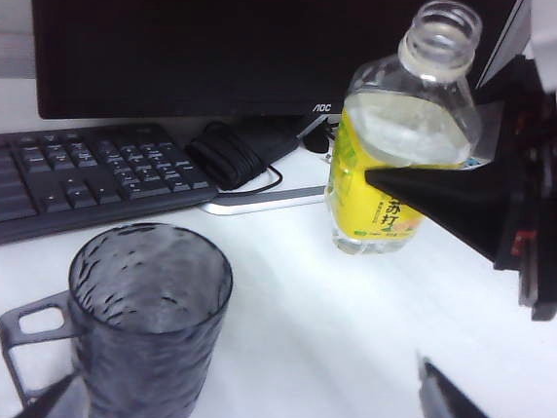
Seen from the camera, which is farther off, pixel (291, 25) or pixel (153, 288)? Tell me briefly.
Probably pixel (291, 25).
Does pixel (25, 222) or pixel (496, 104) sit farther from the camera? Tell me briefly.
Pixel (25, 222), I'd say.
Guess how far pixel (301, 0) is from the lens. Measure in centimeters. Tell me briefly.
About 38.6 cm.
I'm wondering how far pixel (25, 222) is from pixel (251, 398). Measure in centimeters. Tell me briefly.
Best guess: 20.4 cm.
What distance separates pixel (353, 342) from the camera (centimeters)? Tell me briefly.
The camera is 33.5 cm from pixel (353, 342).
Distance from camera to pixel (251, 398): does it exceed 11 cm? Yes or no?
Yes
